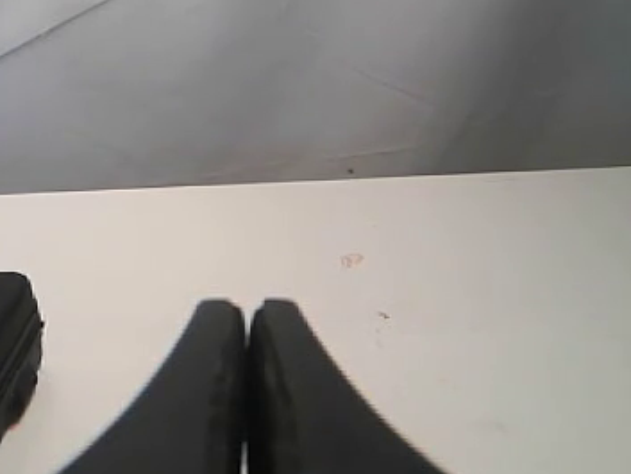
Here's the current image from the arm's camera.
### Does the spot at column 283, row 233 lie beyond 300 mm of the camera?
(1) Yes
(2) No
(1)

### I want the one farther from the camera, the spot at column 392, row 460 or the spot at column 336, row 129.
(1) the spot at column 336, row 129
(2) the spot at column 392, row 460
(1)

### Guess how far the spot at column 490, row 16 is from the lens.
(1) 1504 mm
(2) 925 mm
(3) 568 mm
(2)

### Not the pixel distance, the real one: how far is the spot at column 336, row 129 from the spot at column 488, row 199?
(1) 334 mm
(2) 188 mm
(1)

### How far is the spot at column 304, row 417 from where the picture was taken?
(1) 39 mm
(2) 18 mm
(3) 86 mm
(3)

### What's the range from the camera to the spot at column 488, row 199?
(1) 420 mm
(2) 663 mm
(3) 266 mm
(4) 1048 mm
(2)

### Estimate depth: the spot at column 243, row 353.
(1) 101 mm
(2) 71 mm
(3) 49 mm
(1)

